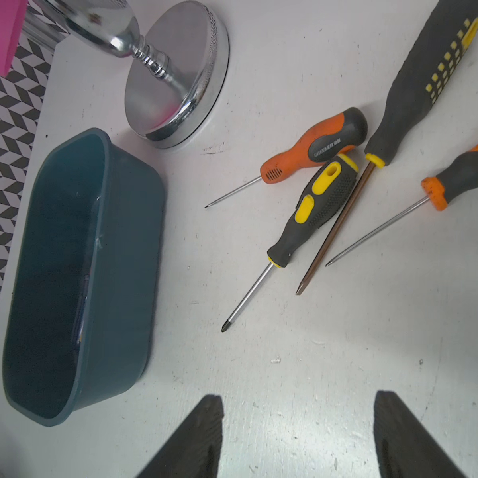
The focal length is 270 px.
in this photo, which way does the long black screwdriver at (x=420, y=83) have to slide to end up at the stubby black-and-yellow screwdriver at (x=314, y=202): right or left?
left

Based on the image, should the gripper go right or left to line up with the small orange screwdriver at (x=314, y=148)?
right

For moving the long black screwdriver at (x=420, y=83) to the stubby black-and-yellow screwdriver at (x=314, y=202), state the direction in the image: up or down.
down

